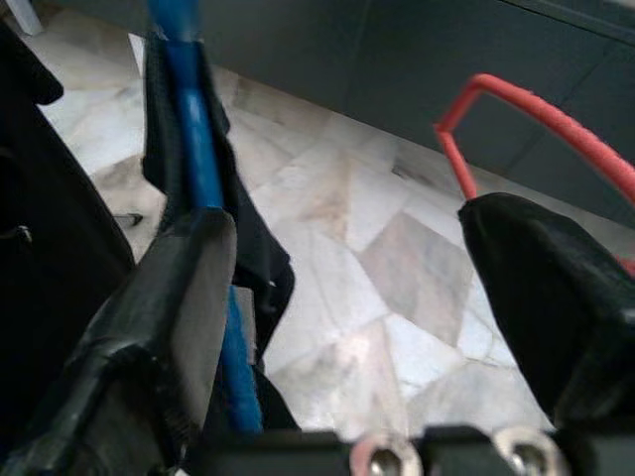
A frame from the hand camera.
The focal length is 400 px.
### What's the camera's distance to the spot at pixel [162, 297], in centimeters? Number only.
6.2

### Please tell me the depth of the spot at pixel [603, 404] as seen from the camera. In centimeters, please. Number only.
6.1

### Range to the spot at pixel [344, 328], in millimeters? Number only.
878

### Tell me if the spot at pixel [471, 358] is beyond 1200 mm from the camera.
no

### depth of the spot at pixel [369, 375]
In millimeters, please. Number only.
831

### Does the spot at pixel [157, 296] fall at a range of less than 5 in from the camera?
yes

